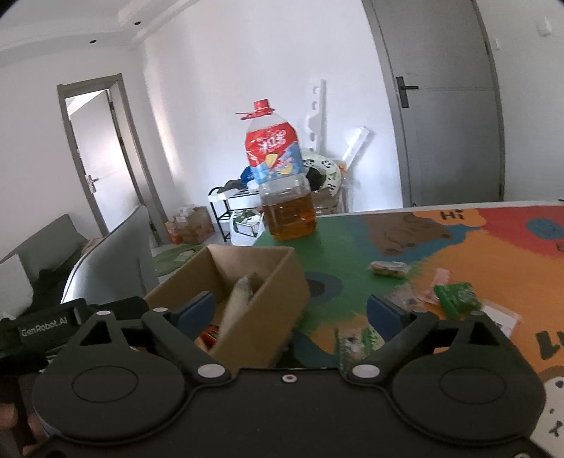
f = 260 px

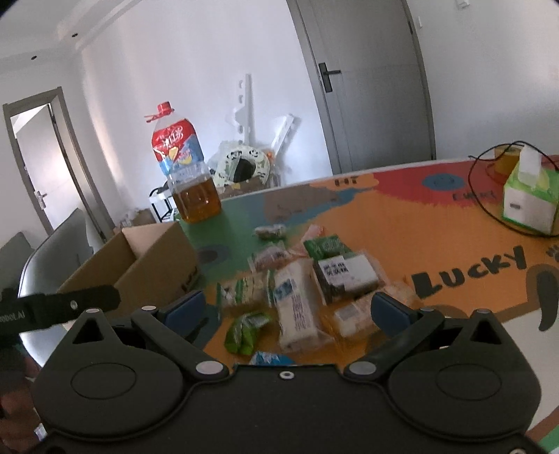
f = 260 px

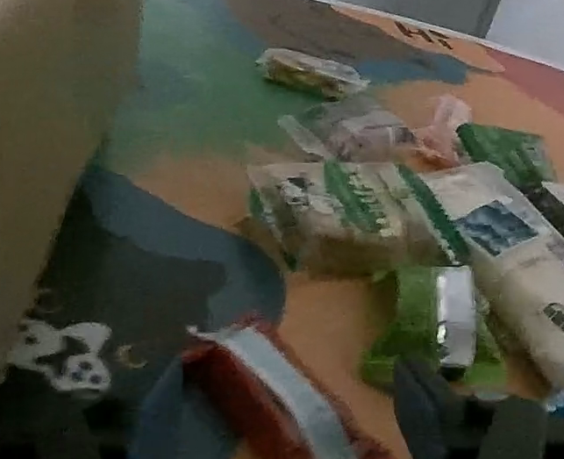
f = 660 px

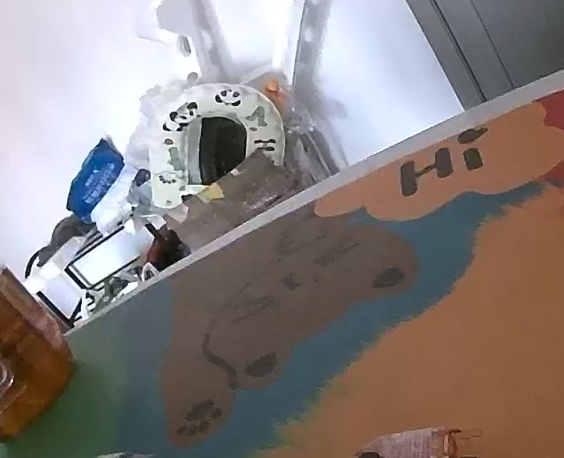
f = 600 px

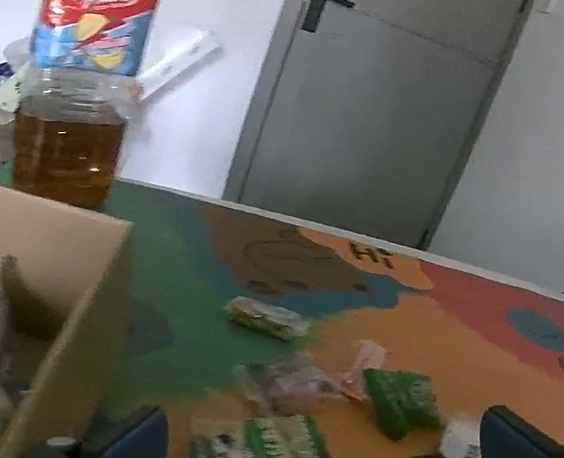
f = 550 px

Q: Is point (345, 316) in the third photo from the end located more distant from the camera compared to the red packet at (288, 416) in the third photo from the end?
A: Yep.
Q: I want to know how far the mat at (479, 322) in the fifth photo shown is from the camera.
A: About 21.6 inches.
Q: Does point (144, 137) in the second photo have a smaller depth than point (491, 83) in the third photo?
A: Nope.
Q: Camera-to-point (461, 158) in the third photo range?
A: About 13.1 inches.
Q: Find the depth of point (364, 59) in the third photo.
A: About 18.1 inches.
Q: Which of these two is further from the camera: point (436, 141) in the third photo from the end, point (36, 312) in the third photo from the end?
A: Point (436, 141) in the third photo from the end.
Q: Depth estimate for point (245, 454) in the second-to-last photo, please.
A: About 9.4 inches.
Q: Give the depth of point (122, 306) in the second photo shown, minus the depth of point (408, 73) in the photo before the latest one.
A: -58.7 inches.
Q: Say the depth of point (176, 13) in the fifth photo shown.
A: About 71.1 inches.
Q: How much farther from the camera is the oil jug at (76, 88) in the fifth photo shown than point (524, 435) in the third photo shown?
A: 14.4 inches.
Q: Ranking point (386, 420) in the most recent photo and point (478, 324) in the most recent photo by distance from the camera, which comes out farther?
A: Point (478, 324) in the most recent photo.
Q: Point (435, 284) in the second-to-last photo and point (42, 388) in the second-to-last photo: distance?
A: About 12.1 inches.
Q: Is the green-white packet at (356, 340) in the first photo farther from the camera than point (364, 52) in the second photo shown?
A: Nope.
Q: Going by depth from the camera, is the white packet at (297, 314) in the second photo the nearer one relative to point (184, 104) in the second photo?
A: Yep.
